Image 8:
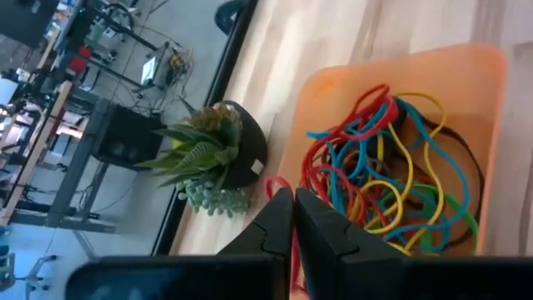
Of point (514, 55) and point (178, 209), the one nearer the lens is point (514, 55).
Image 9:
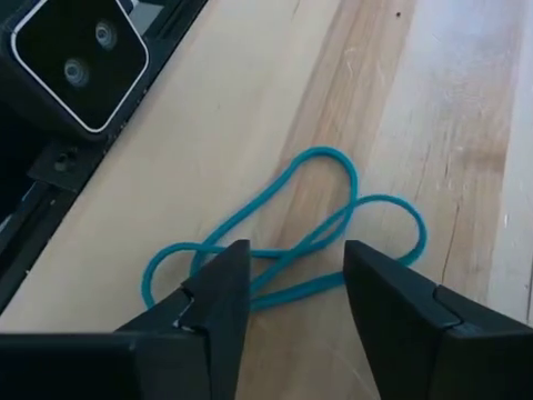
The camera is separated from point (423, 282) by 0.08 m.
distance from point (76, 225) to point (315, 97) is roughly 0.10 m
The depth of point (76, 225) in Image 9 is 0.13 m.
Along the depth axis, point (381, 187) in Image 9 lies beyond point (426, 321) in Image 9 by 0.06 m.
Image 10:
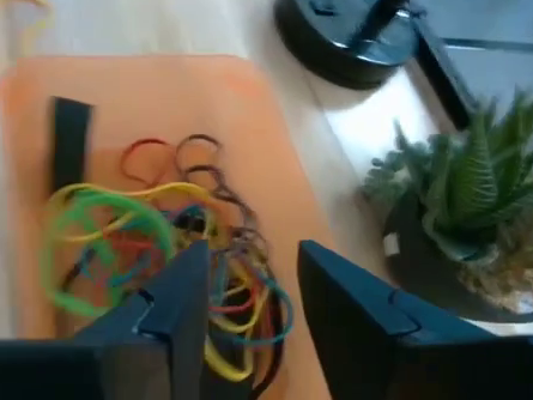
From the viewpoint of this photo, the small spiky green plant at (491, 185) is 0.19 m away.
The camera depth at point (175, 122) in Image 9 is 0.15 m.
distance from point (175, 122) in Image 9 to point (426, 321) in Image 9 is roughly 0.12 m
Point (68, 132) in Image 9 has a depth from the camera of 0.13 m.
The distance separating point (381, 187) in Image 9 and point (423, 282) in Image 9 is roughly 0.05 m.
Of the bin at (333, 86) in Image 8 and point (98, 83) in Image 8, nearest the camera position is the bin at (333, 86) in Image 8.
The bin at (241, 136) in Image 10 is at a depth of 0.24 m.
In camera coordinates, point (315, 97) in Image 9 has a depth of 0.14 m.
